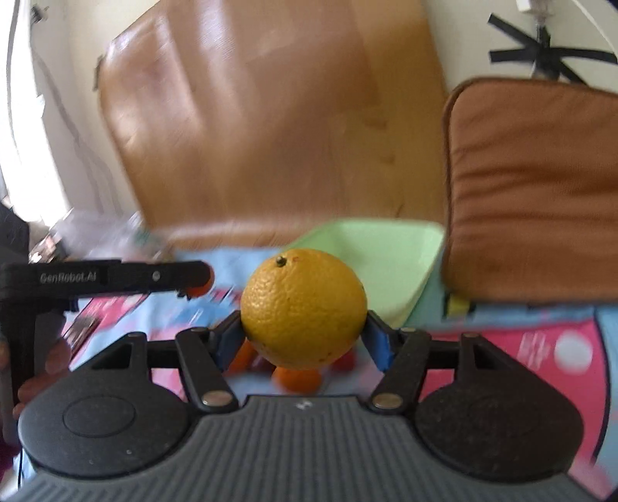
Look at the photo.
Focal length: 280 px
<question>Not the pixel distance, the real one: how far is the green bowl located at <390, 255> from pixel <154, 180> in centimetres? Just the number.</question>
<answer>58.7</answer>
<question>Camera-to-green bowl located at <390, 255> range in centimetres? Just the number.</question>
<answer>35.2</answer>
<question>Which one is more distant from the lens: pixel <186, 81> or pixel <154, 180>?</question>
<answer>pixel <154, 180></answer>
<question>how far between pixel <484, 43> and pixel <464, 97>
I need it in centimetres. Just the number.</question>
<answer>9.0</answer>
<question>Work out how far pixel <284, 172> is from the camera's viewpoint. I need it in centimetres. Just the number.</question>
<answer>47.9</answer>
